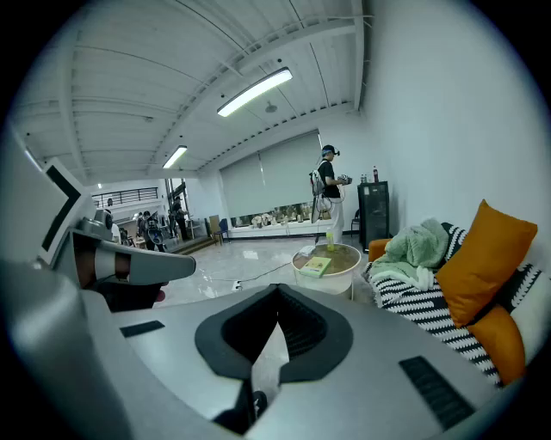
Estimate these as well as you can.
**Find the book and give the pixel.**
<315, 266>

